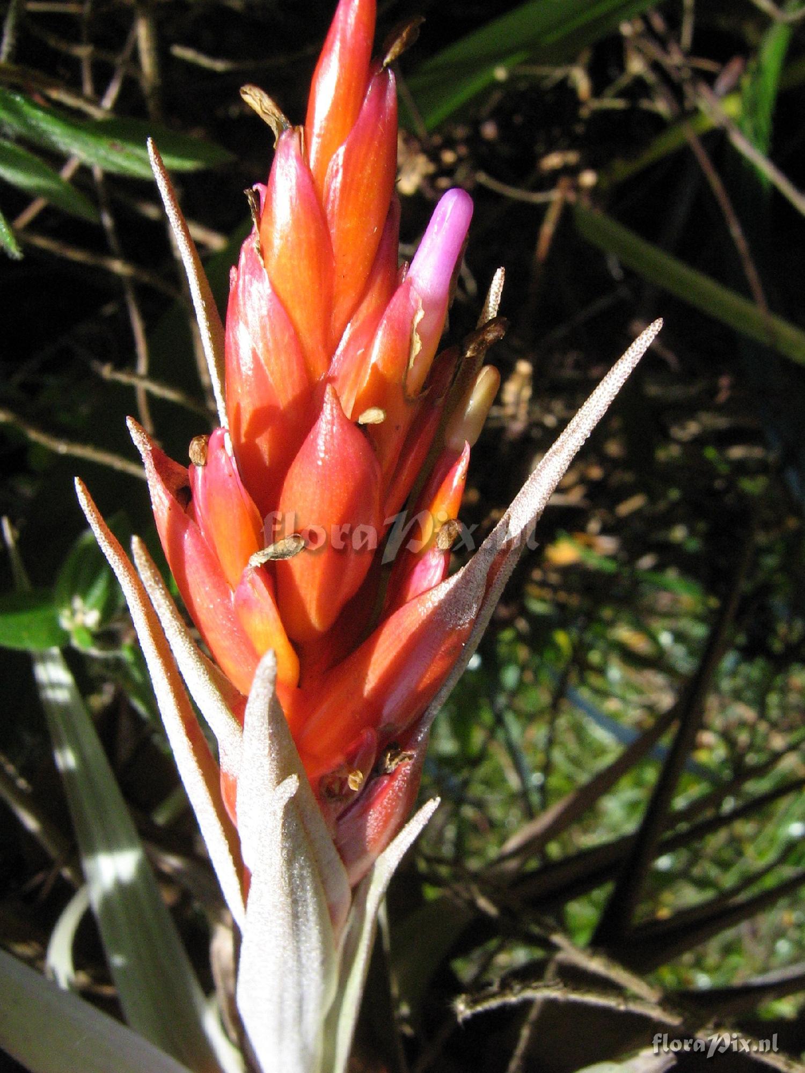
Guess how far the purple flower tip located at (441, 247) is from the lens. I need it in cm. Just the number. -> 15.1
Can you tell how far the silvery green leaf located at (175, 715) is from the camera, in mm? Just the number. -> 162
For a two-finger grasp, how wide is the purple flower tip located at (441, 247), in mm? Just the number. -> 5
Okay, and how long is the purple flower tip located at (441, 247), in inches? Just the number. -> 0.6
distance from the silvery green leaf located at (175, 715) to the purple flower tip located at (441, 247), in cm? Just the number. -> 7.5
